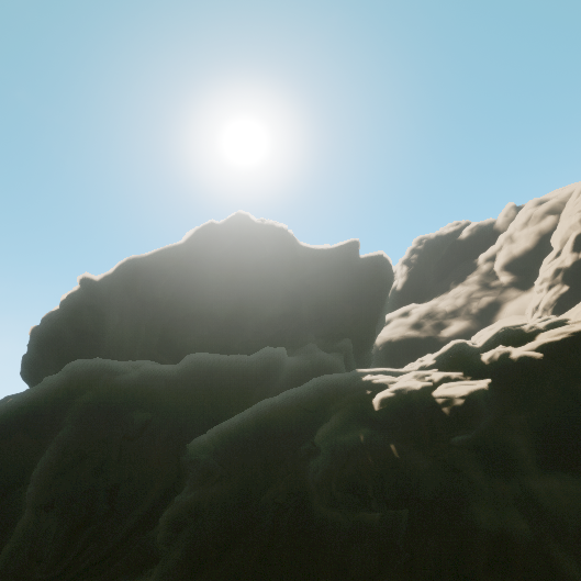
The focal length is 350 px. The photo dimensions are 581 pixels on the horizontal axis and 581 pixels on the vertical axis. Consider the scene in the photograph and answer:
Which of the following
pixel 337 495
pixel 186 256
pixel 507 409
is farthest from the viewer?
pixel 186 256

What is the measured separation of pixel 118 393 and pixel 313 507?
11888 mm

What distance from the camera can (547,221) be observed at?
228 feet

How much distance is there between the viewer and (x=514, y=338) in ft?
53.6

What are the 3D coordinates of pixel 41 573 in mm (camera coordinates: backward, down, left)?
(-14391, 11652, 10232)

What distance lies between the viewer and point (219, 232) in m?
42.8

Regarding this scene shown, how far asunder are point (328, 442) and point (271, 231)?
3573 centimetres

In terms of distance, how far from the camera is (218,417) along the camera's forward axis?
20872mm

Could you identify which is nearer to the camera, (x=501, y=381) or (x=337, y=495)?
(x=337, y=495)

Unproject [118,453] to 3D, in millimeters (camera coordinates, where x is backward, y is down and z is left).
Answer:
(-16767, 7769, 8212)

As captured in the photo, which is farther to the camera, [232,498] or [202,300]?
[202,300]

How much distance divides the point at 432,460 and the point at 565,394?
22.6 feet

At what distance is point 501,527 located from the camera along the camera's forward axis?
1010 centimetres

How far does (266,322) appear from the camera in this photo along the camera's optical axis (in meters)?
40.3

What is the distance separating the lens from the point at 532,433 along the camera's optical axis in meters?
14.2

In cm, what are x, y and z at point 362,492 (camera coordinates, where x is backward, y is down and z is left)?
(-1160, 683, -244)

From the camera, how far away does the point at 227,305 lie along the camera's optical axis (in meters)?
39.2

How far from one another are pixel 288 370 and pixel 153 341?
53.5ft

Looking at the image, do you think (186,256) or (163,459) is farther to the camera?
(186,256)

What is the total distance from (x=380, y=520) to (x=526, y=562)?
14.0 feet

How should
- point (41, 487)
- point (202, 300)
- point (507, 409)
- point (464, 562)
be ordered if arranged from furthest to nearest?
point (202, 300) → point (41, 487) → point (507, 409) → point (464, 562)

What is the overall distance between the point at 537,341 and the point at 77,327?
150ft

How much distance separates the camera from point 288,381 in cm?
2729
